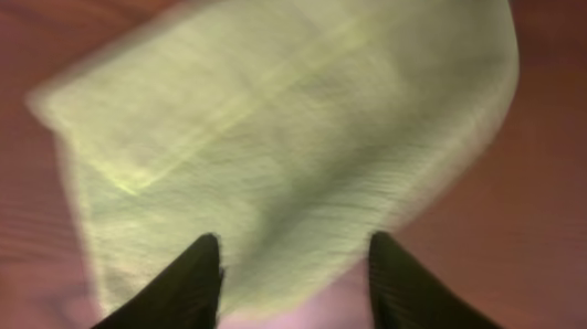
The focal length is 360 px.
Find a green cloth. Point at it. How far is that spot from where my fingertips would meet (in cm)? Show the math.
Where the fingertips would meet: at (287, 260), depth ≈ 9.5 cm
Green cloth: at (271, 125), depth ≈ 24.1 cm
Forward = object depth - fingertip depth = 24.1 - 9.5 = 14.6 cm
Right of the fingertips ≈ -1.1 cm
Down from the fingertips ≈ -3.7 cm
Straight-line distance = √(forward² + right² + down²) = √(14.6² + (-1.1)² + (-3.7)²) = 15.1 cm
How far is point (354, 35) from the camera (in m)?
0.23
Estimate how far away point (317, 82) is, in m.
0.23
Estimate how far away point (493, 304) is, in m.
0.23
